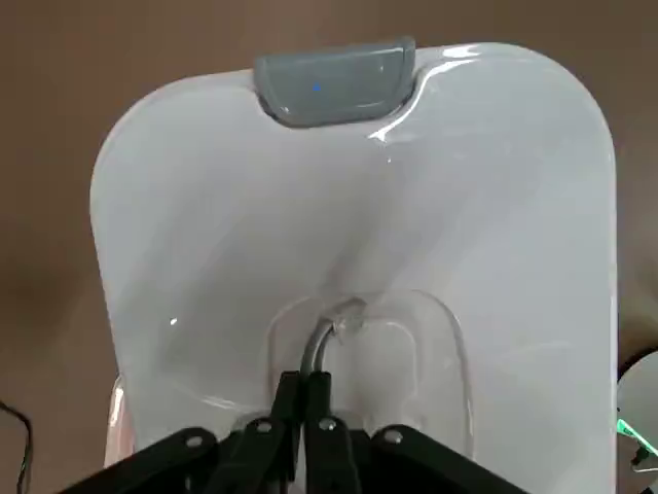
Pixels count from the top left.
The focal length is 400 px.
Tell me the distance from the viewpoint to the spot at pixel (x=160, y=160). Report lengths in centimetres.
15.7
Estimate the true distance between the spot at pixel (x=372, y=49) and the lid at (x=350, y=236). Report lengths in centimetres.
7.4
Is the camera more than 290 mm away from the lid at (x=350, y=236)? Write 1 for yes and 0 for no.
0
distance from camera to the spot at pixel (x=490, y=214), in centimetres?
17.3
